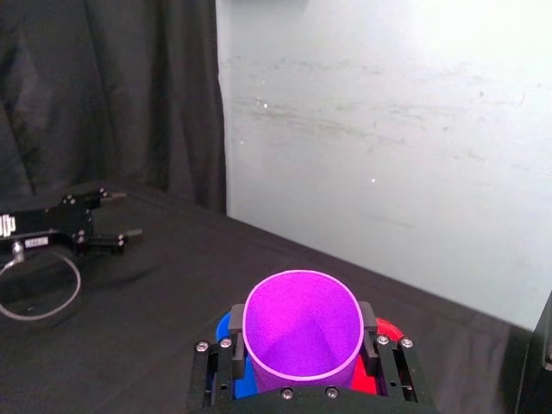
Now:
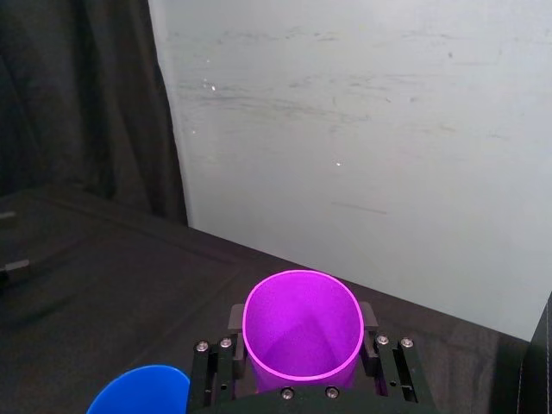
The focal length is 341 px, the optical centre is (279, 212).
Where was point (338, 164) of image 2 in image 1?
[373, 180]
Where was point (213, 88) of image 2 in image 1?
[265, 105]
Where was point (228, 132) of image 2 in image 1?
[274, 144]
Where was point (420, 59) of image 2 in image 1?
[454, 96]
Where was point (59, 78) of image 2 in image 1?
[137, 88]
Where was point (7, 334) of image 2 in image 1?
[111, 289]
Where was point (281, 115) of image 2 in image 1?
[325, 133]
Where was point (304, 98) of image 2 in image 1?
[347, 120]
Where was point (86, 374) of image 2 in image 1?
[179, 322]
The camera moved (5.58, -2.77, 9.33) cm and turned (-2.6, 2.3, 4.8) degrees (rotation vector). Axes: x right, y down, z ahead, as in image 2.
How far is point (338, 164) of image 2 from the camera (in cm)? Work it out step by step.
In image 1: (373, 180)
Lens distortion: small
Without the rotation = (373, 180) rotated by (2.6, -2.3, -4.8) degrees = (355, 158)
Disparity in x = 355 - 338 = 17 px
Pixels from centre = 355 - 279 = 76 px
Depth = (focal length · move right - pixels from centre · move ahead) / disparity = (341 · 5.58 - 76 · 9.33) / 17 = (1902.78 - 709.08) / 17 = 1193.7 / 17 = 70.2 cm
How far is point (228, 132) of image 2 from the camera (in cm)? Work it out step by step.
In image 1: (274, 144)
Lens distortion: small
Without the rotation = (274, 144) rotated by (2.6, -2.3, -4.8) degrees = (254, 129)
Disparity in x = 254 - 228 = 26 px
Pixels from centre = 254 - 279 = -25 px
Depth = (focal length · move right - pixels from centre · move ahead) / disparity = (341 · 5.58 - (-25) · 9.33) / 26 = (1902.78 - (-233.25)) / 26 = 2136.03 / 26 = 82.2 cm
